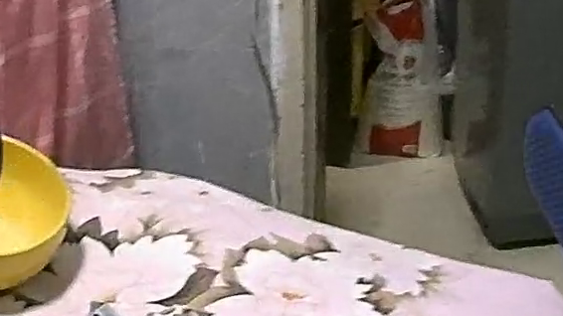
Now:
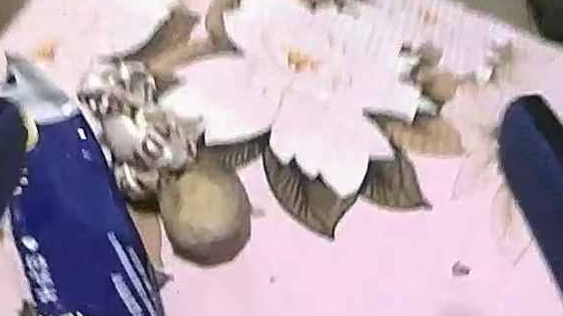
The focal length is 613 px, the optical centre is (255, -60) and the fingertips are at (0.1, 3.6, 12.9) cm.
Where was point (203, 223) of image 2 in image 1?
out of view
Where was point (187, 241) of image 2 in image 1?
out of view
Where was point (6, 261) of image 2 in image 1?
out of view
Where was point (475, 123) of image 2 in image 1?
out of view
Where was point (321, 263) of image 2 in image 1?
out of view
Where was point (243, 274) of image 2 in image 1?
out of view
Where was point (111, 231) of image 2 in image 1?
out of view
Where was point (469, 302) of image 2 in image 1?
out of view
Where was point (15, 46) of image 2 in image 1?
[87, 295]
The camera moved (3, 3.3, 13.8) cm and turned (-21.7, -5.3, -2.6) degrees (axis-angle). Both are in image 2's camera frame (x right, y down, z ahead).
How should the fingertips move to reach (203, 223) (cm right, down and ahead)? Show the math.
Match in image 1: out of view, so can't triangulate
Depth ~ 19.1 cm
Right of the camera ~ -1.7 cm
Down from the camera ~ 9.6 cm
From the fingertips = (right, down, depth) - fingertips = (-1.7, 9.6, 19.1) - (0.1, 3.6, 12.9) = (-1.8, 6.0, 6.2) cm
Between the fingers? no
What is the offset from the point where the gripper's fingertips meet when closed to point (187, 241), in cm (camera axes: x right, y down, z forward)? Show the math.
Match in image 1: out of view, so can't triangulate
Depth ~ 18.7 cm
Right of the camera ~ -2.3 cm
Down from the camera ~ 10.2 cm
From the fingertips = (right, down, depth) - fingertips = (-2.3, 10.2, 18.7) - (0.1, 3.6, 12.9) = (-2.4, 6.6, 5.8) cm
Between the fingers? no
